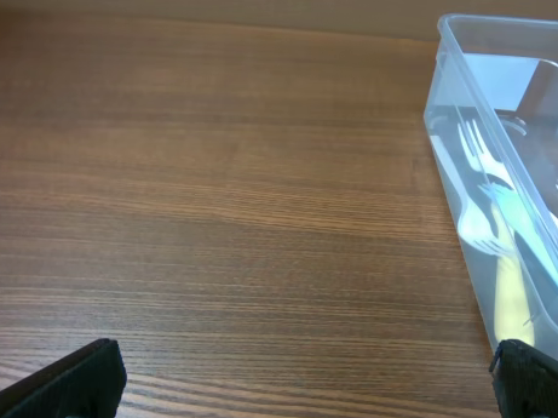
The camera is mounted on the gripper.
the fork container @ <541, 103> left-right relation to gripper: Right.
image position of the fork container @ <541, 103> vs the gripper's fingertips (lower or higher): Higher.
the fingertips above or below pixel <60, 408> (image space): Above.
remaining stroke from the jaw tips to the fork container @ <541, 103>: 34.6 cm.
